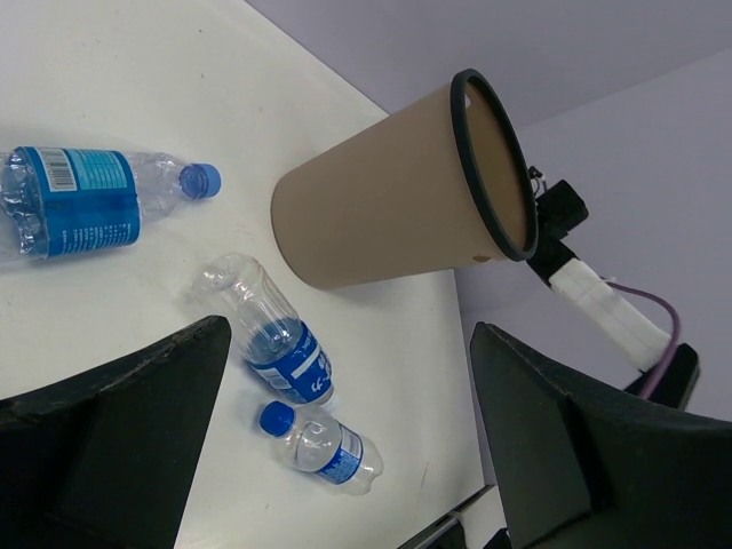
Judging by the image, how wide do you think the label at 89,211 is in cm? 6.0 centimetres.
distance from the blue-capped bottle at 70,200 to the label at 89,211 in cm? 1.4 centimetres.
